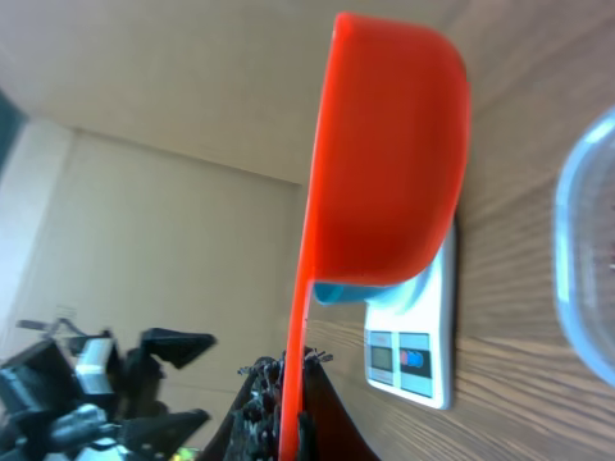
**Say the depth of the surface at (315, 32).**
approximately 0.577 meters

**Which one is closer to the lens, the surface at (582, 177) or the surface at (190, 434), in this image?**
the surface at (582, 177)

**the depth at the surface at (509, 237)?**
approximately 0.327 meters

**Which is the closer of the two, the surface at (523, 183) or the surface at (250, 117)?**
the surface at (523, 183)

